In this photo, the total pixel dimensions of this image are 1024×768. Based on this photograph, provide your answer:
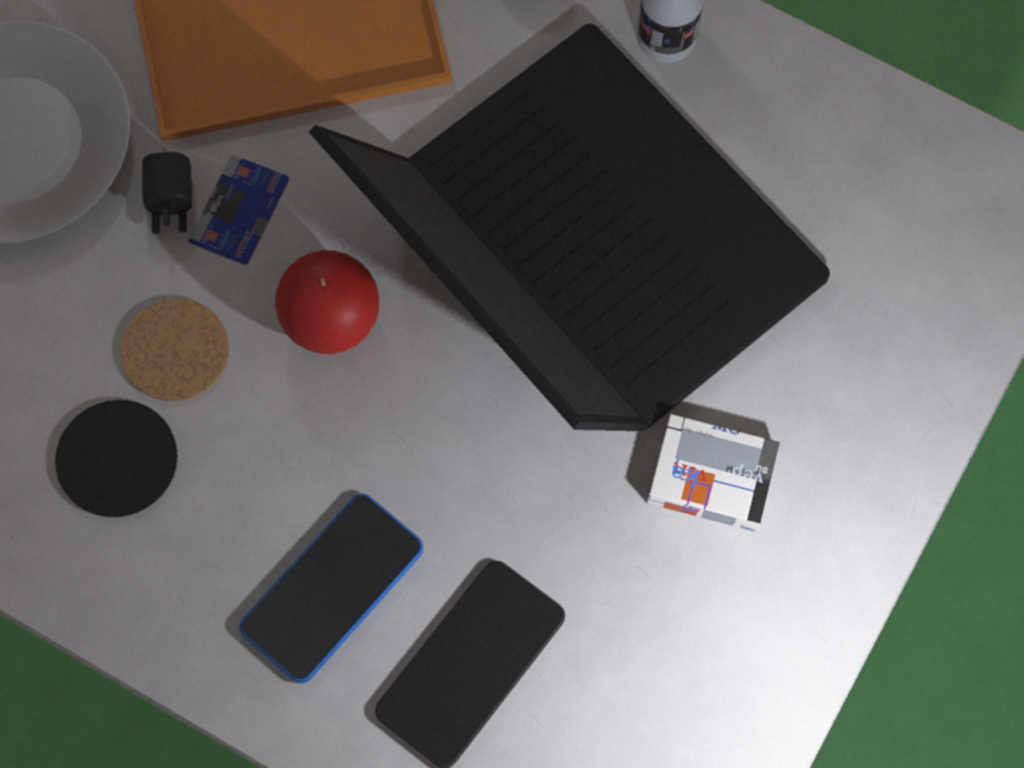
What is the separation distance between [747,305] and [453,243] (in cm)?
25.3

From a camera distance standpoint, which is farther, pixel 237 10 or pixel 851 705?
pixel 851 705

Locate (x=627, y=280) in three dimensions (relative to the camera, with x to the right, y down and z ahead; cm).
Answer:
(9.4, -8.4, 165.6)

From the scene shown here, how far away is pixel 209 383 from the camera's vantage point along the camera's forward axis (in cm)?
163.6

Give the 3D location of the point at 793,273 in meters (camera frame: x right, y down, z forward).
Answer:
(0.228, -0.090, 1.660)

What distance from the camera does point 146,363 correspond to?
5.385ft

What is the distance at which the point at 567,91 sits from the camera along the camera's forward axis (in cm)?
171.1

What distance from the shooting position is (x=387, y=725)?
1.55 m

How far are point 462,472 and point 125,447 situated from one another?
26.8 cm

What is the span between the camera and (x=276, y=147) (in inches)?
67.20

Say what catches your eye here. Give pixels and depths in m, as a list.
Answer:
- charger [167, 187]: 1.652 m
- phone [470, 664]: 1.560 m

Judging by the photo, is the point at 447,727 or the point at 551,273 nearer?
the point at 447,727

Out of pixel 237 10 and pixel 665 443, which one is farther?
pixel 237 10

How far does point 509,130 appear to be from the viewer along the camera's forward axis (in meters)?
1.70

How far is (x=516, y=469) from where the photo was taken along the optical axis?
5.310 ft

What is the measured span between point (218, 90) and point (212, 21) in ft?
0.21

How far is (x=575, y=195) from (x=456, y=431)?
0.22 m

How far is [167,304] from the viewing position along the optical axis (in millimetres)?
1658
